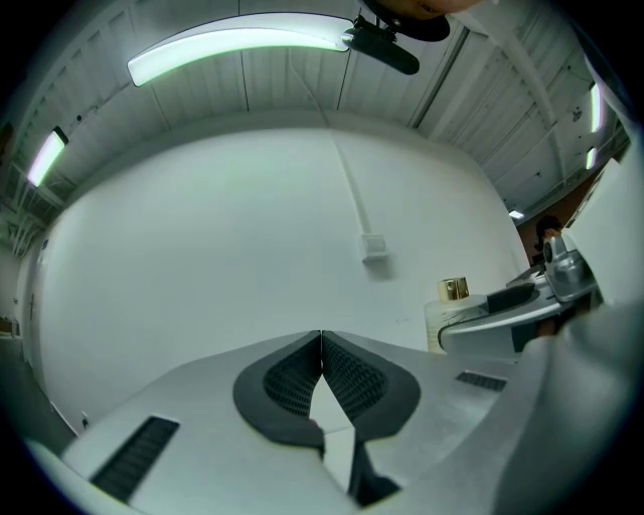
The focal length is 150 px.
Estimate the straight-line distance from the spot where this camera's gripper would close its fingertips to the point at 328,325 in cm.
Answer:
33.9

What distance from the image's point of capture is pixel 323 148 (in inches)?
28.48

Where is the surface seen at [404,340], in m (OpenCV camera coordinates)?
(0.268, 0.272, 0.428)

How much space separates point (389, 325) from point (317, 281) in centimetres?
27.5

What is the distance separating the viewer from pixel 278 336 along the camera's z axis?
15.27 inches

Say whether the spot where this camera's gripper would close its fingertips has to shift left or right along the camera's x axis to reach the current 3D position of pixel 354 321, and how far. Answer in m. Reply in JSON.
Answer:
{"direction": "right", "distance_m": 0.089}

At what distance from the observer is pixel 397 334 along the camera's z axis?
43.3cm

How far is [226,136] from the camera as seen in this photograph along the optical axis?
2.249 feet

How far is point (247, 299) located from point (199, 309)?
0.521 feet

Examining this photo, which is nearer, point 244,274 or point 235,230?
point 244,274

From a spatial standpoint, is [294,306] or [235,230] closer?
[294,306]

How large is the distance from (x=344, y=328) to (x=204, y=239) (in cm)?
54.8

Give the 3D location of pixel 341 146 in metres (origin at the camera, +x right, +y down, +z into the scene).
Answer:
(0.111, -0.645, 0.758)

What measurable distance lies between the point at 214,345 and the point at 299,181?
26.19 inches

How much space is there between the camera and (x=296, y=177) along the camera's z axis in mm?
608

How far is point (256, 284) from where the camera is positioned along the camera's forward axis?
43.0 cm

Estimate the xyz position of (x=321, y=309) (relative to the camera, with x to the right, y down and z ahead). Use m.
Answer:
(-0.002, 0.152, 0.432)

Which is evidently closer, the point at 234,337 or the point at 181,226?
the point at 234,337

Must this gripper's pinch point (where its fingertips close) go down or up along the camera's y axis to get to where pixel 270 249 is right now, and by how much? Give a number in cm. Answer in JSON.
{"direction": "up", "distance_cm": 7.9}

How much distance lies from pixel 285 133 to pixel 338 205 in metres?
0.630

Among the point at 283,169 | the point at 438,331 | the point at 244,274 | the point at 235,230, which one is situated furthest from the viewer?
the point at 283,169

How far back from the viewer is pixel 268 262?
1.510 ft

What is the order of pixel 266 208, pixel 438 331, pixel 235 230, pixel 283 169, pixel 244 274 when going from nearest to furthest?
1. pixel 438 331
2. pixel 244 274
3. pixel 235 230
4. pixel 266 208
5. pixel 283 169

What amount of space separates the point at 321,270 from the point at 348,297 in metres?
0.120

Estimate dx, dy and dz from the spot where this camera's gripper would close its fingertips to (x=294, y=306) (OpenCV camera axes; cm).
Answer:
(-8.9, 8.8, 31.5)

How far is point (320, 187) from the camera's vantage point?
0.605 metres

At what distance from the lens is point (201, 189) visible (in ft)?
1.719
